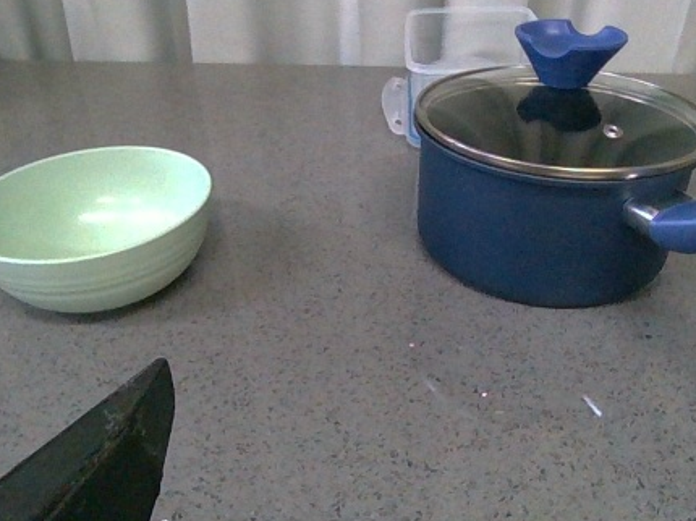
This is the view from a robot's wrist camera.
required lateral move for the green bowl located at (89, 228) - Left
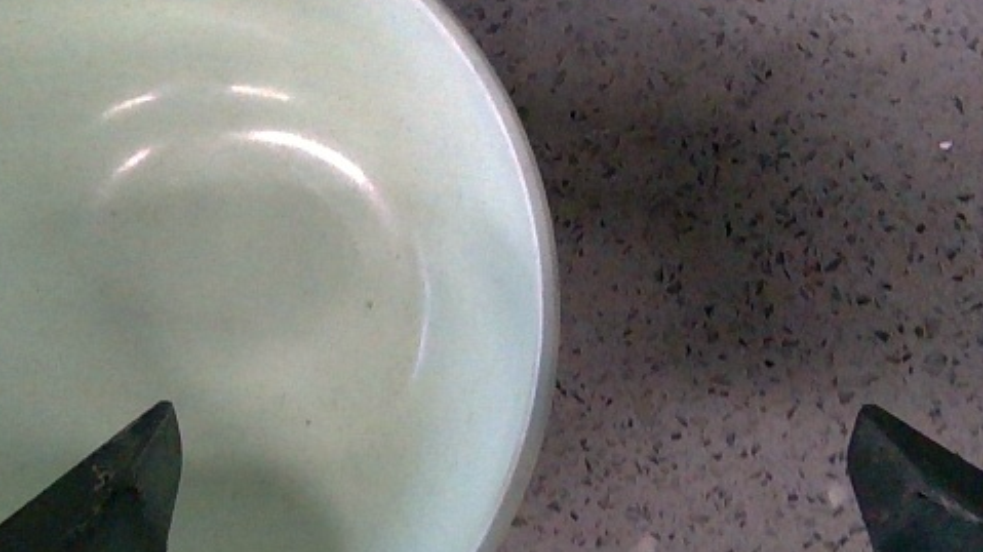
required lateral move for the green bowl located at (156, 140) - Left
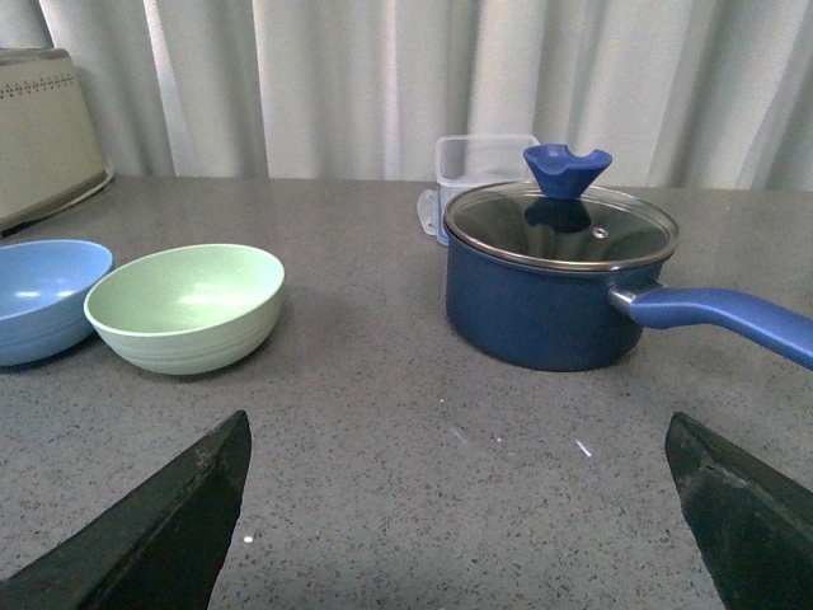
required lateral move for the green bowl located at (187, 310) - Left
